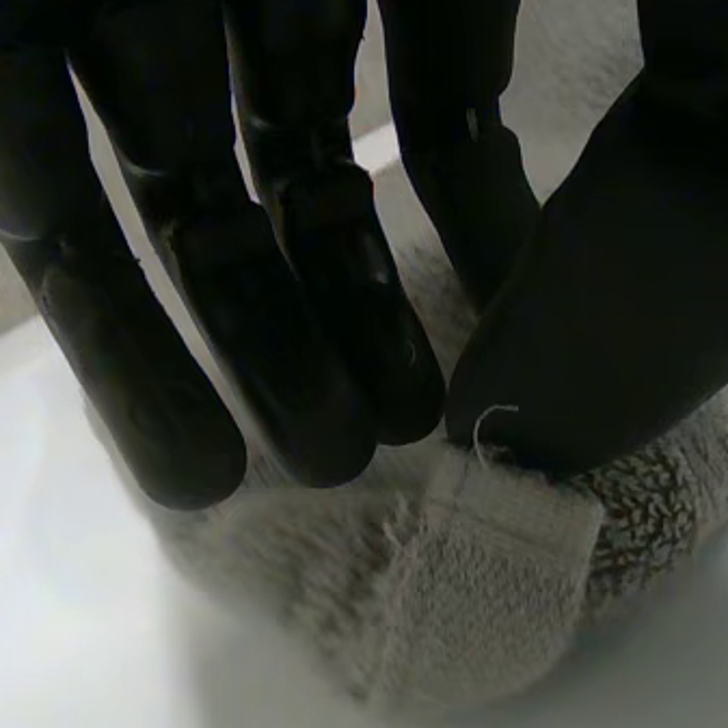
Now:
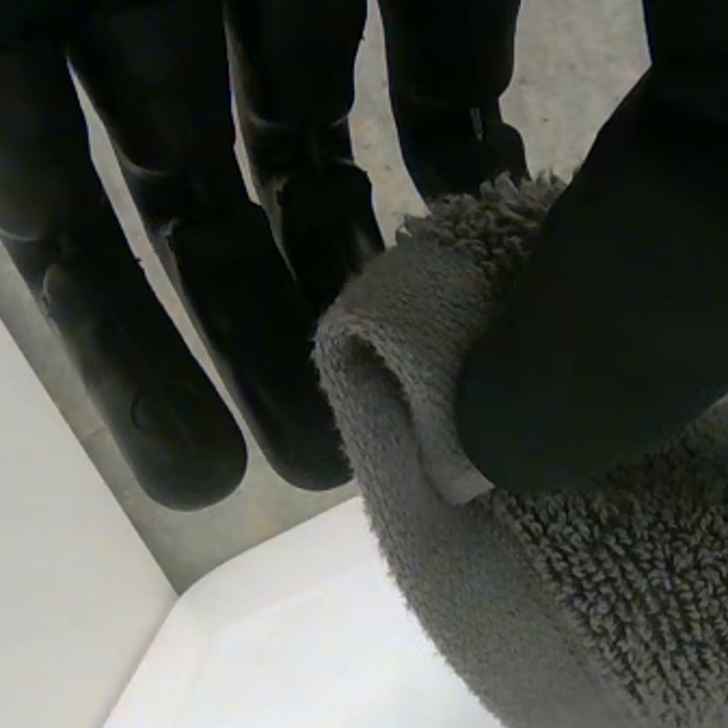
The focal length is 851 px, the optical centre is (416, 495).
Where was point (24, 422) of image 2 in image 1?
out of view
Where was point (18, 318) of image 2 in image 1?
out of view
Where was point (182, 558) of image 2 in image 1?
out of view
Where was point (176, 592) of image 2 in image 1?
out of view
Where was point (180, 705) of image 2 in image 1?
out of view
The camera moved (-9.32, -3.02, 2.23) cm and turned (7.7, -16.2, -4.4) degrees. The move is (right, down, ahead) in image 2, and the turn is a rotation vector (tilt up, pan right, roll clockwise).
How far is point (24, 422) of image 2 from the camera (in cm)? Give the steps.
In image 1: out of view, so can't triangulate
Depth ≈ 57.9 cm
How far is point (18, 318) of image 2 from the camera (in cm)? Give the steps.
In image 1: out of view, so can't triangulate
Depth ≈ 62.5 cm
